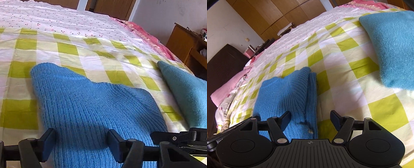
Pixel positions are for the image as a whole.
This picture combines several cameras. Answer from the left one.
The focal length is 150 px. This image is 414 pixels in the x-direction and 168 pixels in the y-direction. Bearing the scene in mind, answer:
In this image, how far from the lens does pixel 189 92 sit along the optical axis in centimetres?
36.1

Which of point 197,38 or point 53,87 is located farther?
point 197,38

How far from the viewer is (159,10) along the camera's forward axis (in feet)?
7.722

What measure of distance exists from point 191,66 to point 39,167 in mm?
1608

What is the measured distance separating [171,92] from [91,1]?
8.724ft

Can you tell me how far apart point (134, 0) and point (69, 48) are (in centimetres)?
299.5

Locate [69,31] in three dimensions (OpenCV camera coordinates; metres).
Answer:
(-0.126, -0.207, 0.564)

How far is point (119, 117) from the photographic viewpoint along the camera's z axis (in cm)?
19.4

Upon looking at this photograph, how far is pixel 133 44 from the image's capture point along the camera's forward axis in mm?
692

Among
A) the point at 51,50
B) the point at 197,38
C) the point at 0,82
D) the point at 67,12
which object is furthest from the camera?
the point at 197,38

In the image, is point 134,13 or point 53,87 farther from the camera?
point 134,13

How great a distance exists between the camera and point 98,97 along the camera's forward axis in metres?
0.215

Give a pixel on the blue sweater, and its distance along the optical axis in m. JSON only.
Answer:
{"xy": [96, 110], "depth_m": 0.188}

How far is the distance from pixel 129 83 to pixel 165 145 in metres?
0.285

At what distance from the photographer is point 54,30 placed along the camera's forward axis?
0.524 metres

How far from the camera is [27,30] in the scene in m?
0.446

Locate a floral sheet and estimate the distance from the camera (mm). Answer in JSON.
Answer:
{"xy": [30, 15], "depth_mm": 630}

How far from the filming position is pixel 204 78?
1.259 meters

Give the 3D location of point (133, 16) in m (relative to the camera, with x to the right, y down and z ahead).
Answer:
(0.665, -1.441, 3.028)
